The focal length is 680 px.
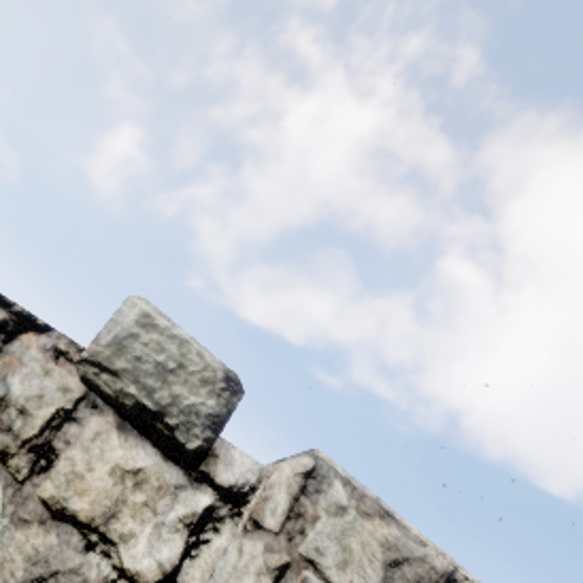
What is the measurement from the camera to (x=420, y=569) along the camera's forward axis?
2748 millimetres

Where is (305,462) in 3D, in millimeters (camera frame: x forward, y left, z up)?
(2733, -21, -611)

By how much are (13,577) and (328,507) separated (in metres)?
1.17

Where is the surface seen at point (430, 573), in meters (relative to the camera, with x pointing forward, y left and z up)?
(2.76, -0.46, -0.97)

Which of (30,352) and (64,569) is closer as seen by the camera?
(64,569)

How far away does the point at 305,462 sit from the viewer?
2.73 meters

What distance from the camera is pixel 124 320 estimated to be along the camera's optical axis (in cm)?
297

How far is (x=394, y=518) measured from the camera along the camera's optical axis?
2771 millimetres

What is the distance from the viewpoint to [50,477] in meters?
2.71

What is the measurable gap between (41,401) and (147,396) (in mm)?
436

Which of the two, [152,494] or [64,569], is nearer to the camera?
[64,569]

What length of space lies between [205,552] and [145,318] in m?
0.95

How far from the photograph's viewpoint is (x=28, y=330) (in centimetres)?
284

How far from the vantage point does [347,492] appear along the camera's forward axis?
8.96 ft

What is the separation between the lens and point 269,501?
2.77 meters

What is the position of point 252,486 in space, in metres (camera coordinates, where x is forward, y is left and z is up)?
(3.01, 0.20, -0.77)

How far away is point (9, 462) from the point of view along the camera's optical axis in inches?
105

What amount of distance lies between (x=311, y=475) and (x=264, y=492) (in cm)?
29

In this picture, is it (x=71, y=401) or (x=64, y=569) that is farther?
(x=71, y=401)

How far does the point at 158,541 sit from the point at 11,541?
21.9 inches

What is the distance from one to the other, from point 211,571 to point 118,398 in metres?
0.74
